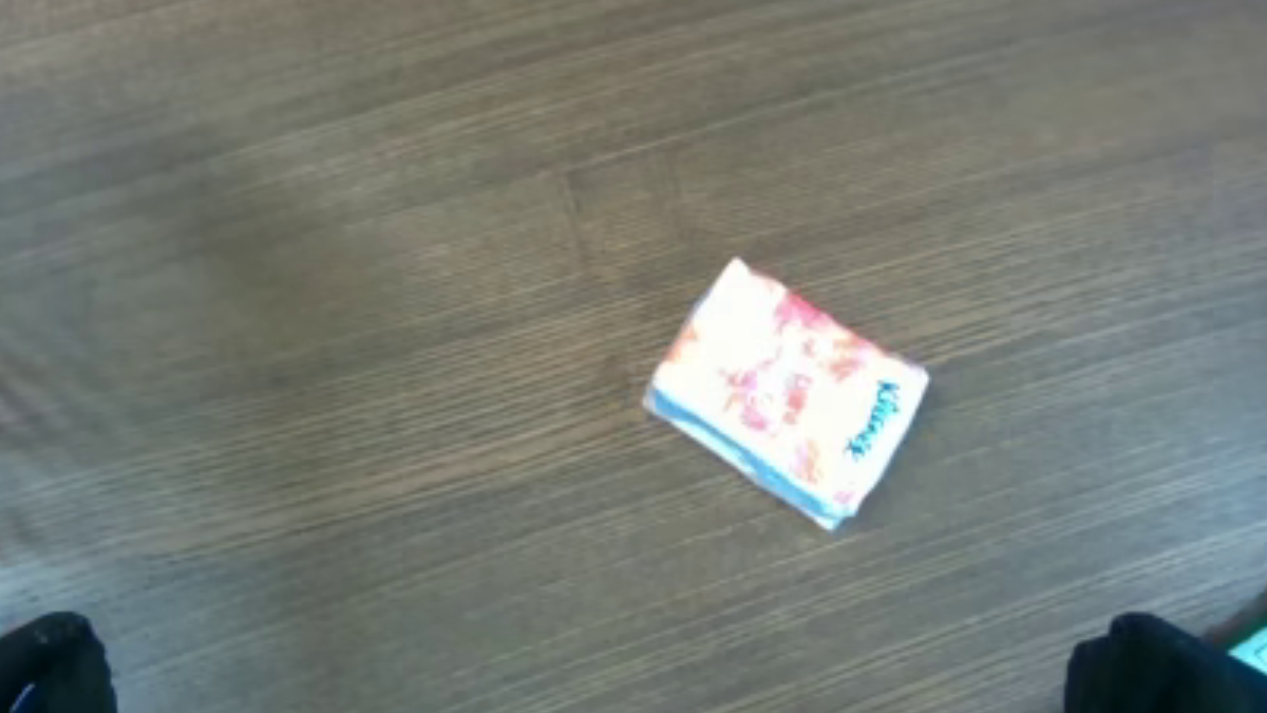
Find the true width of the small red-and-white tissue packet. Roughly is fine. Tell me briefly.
Close to 3 in.
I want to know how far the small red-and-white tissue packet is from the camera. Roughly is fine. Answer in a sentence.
I'd say 12 in.
